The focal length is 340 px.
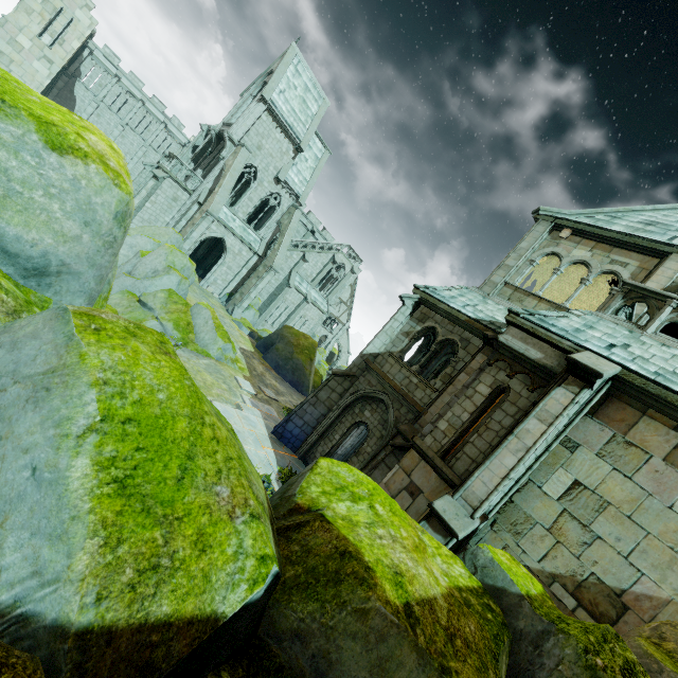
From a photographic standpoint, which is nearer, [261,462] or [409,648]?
[409,648]

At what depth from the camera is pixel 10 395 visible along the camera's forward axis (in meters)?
1.71

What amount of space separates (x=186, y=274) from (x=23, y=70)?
3519 centimetres

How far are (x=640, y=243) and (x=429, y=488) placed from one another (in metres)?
10.7

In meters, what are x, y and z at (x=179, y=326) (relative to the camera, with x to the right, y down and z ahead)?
(-8.42, -0.64, 17.91)

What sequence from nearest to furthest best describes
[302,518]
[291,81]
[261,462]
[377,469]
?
[302,518] < [377,469] < [261,462] < [291,81]

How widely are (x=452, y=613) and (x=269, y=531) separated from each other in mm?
1905

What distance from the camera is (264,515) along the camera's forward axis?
89.0 inches

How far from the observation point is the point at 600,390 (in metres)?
7.27

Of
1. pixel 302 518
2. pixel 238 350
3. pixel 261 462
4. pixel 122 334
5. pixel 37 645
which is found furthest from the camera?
pixel 238 350

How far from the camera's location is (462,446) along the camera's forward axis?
8523 mm

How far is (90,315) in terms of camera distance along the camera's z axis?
87.0 inches

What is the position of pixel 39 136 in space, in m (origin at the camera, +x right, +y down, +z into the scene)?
(-3.04, -2.06, 3.45)

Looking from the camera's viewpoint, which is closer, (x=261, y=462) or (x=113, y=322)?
(x=113, y=322)

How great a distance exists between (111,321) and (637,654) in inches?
263

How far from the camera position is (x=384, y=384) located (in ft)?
42.7

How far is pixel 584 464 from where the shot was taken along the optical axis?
7.05 metres

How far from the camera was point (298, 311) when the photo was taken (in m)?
39.1

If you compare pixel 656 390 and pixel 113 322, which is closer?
pixel 113 322

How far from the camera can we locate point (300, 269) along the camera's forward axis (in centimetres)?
3831

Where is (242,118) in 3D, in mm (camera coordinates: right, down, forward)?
(-7850, -17887, 27453)

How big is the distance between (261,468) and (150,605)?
402 inches

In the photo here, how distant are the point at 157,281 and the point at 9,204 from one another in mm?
18261
